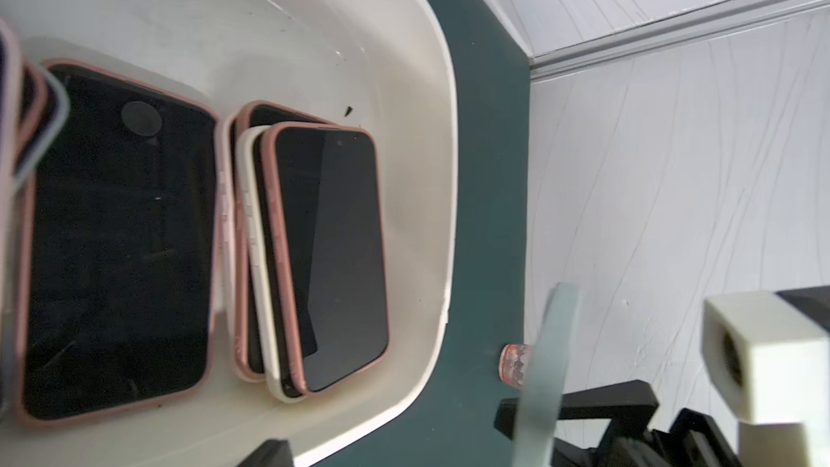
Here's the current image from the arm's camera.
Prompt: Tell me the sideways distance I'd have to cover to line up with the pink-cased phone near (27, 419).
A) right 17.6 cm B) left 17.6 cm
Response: B)

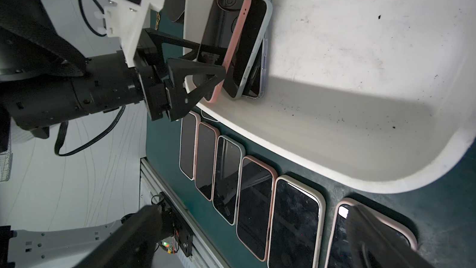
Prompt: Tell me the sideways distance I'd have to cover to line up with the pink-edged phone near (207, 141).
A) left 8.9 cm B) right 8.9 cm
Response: A)

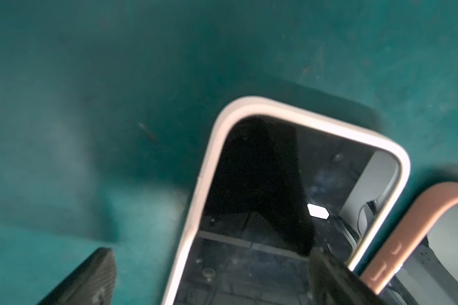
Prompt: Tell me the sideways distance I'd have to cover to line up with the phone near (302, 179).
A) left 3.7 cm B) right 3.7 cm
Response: B)

